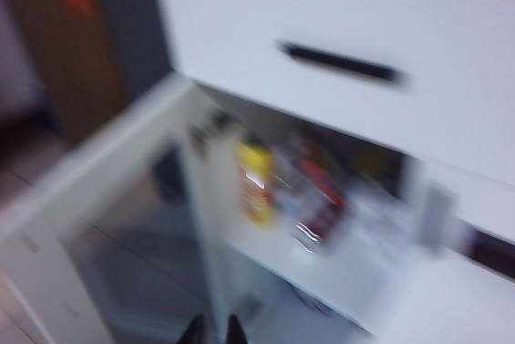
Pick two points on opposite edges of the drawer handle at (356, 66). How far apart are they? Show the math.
Real size ≈ 14.8 cm
Edges: (281, 48), (400, 77)
Size in pixels = √((400 - 281)² + (77 - 48)²) = 122 px
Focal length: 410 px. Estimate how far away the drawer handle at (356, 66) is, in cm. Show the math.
Depth = focal length · real size / size in pixels = 410 · 14.8 / 122 = 49.7 cm
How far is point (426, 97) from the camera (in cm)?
43.9
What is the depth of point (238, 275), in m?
1.035
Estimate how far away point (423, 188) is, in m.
0.504
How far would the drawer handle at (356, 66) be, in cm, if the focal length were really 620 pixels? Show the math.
Depth = focal length · real size / size in pixels = 620 · 14.8 / 122 = 75.2 cm
